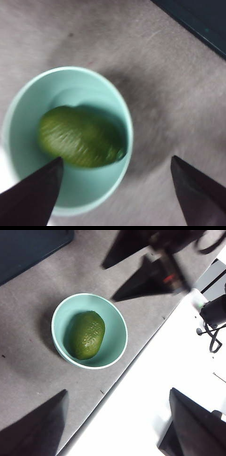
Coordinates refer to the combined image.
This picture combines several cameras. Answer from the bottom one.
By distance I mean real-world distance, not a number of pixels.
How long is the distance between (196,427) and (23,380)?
0.28 metres

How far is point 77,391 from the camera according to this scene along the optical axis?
0.34 meters

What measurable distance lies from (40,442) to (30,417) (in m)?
0.01

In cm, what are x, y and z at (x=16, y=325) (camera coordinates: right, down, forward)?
(-14.7, -2.7, 33.1)

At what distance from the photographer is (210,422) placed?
3.22 inches

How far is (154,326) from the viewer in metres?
0.45

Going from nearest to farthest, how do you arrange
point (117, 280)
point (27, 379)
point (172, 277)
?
1. point (172, 277)
2. point (27, 379)
3. point (117, 280)

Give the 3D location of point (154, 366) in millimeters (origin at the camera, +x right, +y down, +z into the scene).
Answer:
(82, 45, 420)

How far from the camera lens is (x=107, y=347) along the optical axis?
361mm

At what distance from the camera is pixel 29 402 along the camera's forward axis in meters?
0.31

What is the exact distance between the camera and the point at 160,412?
39.7 cm

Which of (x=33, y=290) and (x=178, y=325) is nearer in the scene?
(x=33, y=290)

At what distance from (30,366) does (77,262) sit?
215 mm

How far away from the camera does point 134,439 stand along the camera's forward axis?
1.182 feet

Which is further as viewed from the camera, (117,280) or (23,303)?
(117,280)

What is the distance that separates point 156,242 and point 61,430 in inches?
8.92

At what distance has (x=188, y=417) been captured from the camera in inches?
3.63
